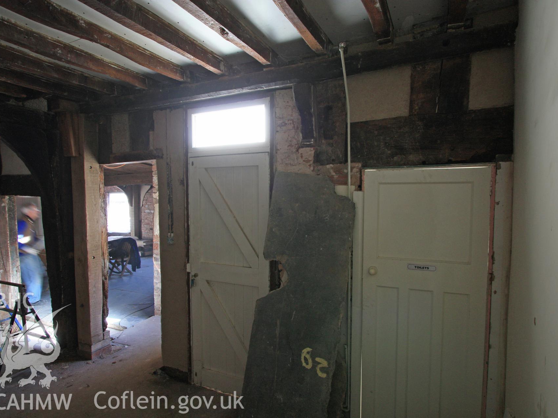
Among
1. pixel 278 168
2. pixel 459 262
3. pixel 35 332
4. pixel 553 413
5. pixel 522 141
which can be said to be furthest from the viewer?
pixel 35 332

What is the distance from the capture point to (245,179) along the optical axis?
8.78ft

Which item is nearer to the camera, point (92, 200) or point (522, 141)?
point (522, 141)

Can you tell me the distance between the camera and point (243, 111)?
2.70 meters

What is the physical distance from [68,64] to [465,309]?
3.38 metres

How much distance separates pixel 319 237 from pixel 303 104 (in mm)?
998

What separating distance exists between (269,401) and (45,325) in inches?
159

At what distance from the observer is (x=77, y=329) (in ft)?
11.8

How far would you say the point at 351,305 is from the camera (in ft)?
7.28

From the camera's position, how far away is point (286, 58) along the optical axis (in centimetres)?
237

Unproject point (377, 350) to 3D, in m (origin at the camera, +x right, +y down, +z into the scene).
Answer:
(0.70, 1.00, 2.14)

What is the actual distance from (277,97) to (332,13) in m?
0.76

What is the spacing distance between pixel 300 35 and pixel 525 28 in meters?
1.27

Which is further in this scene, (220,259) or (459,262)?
(220,259)

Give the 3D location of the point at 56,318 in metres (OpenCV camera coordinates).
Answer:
(-2.52, 1.25, 3.56)

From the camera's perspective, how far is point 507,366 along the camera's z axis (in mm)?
1809

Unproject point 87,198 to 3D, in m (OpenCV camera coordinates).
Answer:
(-2.08, -0.12, 3.41)

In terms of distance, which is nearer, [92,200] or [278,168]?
[278,168]

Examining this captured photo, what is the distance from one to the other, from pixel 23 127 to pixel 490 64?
422cm

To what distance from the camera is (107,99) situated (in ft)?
10.2

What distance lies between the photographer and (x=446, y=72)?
1.93 metres

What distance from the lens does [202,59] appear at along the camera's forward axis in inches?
88.1

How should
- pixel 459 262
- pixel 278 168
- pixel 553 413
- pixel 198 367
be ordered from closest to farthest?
pixel 553 413 → pixel 459 262 → pixel 278 168 → pixel 198 367
